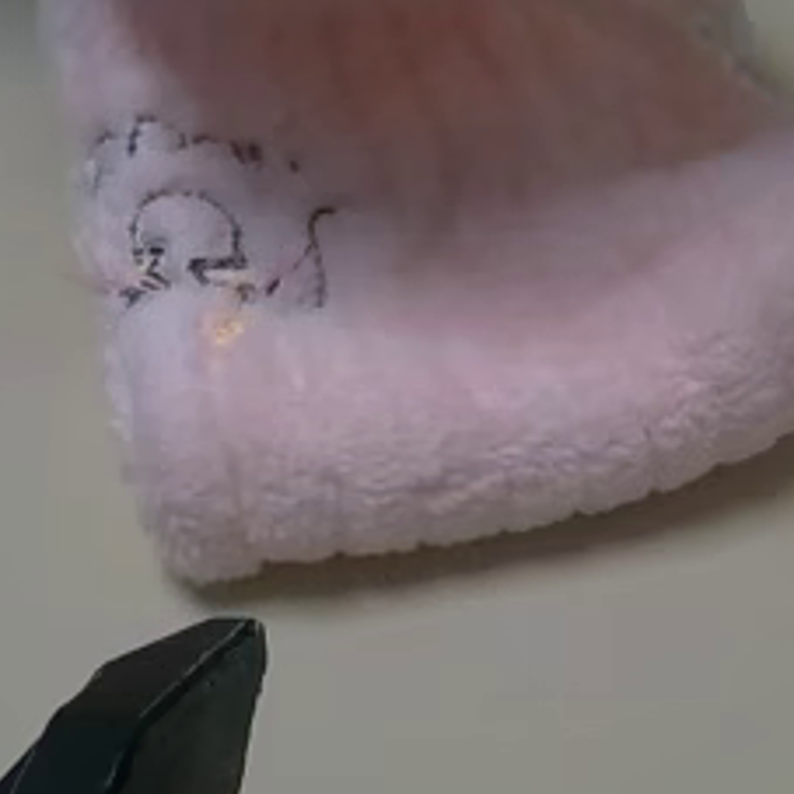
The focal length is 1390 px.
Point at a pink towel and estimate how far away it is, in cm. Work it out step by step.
Position in the image: (463, 246)
Edges: (90, 153), (742, 67)
Apparent span = √((742 − 90)² + (153 − 67)²) = 658 px
Physical span ≈ 12.1 cm
Distance from the camera = focal length × physical span / apparent span = 1390 × 12.1 / 658 = 25.6 cm
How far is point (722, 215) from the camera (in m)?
0.238
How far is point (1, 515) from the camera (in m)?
0.220
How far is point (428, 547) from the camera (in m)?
0.224
